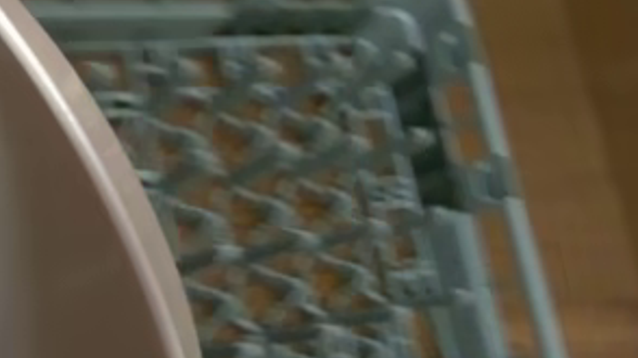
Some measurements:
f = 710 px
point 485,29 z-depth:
66.4 cm
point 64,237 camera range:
9.3 cm
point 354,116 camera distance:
53.3 cm
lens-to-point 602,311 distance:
65.6 cm
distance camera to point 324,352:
47.2 cm
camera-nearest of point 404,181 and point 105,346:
point 105,346
